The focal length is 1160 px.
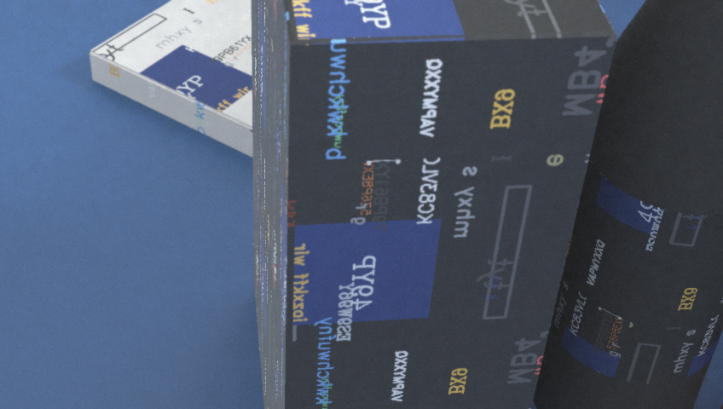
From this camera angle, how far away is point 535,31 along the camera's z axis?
0.228m

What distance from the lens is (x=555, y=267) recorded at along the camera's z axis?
0.889ft

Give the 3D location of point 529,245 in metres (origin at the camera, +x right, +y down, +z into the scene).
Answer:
(0.038, 0.009, 0.265)

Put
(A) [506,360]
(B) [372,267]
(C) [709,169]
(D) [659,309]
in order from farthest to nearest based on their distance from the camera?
1. (D) [659,309]
2. (C) [709,169]
3. (A) [506,360]
4. (B) [372,267]

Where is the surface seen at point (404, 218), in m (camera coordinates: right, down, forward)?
(0.009, 0.003, 0.255)

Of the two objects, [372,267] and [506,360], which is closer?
[372,267]

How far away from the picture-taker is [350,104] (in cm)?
23.2

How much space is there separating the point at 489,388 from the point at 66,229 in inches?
9.74

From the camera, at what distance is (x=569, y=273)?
14.97 inches

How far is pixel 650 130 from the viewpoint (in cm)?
32.6

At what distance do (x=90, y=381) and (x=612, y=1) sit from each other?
1.225 feet

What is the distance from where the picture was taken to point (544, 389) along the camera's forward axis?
417 millimetres

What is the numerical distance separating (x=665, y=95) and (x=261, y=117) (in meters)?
0.116

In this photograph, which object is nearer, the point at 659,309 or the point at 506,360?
the point at 506,360

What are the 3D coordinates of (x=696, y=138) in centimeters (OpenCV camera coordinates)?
(9.3, -1.8, 32.1)

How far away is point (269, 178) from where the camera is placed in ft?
1.029

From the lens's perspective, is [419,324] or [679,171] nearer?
[419,324]

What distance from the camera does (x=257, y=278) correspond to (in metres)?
0.434

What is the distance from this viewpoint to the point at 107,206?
0.498 meters

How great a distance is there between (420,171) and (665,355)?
166mm

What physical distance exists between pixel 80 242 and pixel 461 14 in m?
0.289

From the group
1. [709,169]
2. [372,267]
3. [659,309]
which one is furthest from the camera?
[659,309]

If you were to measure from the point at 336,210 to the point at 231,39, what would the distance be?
1.100ft
